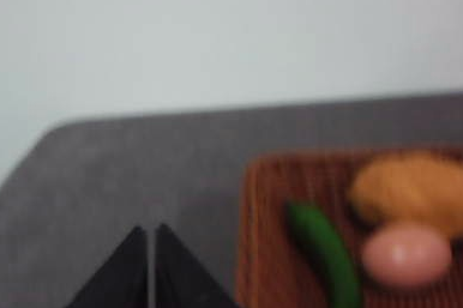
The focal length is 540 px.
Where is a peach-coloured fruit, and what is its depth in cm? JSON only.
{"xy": [406, 255], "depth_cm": 35.4}
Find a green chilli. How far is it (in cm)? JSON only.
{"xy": [330, 284], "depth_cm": 35.5}
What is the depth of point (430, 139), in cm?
59.2
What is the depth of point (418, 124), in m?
0.633
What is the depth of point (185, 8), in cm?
73.0
